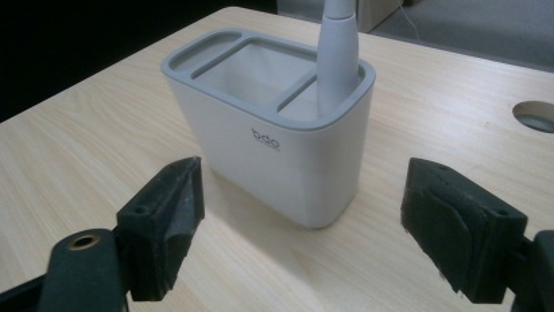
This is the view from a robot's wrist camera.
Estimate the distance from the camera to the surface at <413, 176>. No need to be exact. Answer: It's about 9cm away.
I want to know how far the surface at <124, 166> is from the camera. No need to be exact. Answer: It's 31cm away.
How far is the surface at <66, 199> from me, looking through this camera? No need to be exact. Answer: 29cm, roughly.
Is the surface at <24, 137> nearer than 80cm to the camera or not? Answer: Yep.
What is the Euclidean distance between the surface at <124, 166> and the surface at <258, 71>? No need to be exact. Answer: Somewhere around 18cm.
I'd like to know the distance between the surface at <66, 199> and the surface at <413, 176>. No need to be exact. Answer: Around 32cm, point to point.
